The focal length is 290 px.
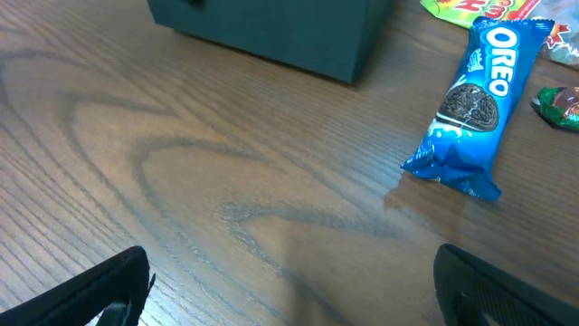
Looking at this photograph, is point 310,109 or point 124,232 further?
point 310,109

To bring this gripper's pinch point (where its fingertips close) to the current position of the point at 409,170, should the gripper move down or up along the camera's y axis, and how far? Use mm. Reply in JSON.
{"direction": "up", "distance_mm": 29}

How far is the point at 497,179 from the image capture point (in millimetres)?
204

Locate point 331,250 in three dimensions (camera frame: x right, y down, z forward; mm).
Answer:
(28, 56, 185)

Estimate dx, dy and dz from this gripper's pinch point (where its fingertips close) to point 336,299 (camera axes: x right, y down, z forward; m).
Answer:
(0.029, 0.046, 0.076)

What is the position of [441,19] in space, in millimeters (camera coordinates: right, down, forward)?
(158, -145, 296)

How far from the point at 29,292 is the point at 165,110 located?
0.504 feet

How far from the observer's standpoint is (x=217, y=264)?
184 millimetres

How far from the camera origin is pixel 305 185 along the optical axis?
0.209 m

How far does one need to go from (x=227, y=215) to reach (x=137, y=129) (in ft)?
0.364

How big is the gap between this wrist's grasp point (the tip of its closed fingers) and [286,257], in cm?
9.3

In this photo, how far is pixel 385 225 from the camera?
192 millimetres

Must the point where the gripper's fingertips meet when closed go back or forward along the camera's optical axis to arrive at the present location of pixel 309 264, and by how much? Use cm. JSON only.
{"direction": "forward", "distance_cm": 8.7}

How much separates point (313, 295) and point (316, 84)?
0.557 feet

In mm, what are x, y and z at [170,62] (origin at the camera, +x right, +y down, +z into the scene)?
(-112, -95, 280)

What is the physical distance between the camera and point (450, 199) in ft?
0.652

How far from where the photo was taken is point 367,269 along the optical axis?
17.9 centimetres

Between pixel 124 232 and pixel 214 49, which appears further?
pixel 214 49

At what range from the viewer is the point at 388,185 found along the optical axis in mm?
206

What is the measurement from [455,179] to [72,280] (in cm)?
20.0

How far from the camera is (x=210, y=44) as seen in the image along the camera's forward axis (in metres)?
0.291

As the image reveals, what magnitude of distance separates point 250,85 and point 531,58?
0.734 feet

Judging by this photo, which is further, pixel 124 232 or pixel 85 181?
pixel 85 181

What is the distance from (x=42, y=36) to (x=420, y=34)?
1.286ft

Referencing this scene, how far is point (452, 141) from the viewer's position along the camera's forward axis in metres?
0.174

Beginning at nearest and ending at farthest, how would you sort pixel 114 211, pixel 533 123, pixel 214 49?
pixel 114 211, pixel 533 123, pixel 214 49

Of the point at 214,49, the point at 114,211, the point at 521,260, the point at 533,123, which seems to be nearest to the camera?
the point at 521,260
